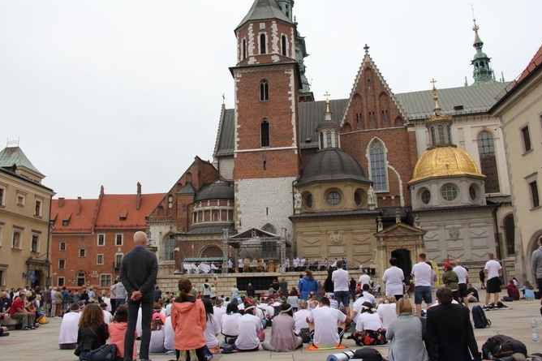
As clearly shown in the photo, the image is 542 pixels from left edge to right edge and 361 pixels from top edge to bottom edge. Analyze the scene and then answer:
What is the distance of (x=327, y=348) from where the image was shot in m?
10.7

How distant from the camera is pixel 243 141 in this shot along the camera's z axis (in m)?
42.8

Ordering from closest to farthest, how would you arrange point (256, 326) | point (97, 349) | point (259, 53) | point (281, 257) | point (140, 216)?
point (97, 349) → point (256, 326) → point (281, 257) → point (259, 53) → point (140, 216)

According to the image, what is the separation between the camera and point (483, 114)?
153 ft

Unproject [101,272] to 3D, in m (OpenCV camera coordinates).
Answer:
(-19.55, 10.59, 59.09)

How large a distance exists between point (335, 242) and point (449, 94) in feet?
73.3

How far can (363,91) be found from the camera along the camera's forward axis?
46.3 meters

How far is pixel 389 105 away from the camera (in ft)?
150

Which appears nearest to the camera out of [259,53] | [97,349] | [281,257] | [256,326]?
[97,349]

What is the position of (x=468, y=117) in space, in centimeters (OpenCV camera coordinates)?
(1778, -569, 4702)

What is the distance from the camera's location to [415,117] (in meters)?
47.6

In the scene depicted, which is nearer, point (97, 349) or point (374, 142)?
point (97, 349)

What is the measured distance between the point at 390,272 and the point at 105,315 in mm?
7239

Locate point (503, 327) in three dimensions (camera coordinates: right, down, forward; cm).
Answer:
(553, 350, 1238)

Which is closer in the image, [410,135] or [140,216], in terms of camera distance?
[410,135]

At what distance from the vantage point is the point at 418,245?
35938 mm

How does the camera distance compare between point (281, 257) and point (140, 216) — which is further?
point (140, 216)

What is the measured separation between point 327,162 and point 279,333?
3124cm

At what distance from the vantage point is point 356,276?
33.2 meters

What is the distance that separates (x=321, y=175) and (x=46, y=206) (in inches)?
870

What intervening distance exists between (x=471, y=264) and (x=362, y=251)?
752 cm

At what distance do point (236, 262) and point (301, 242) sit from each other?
5.23 m

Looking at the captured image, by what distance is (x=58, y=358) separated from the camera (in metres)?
10.3
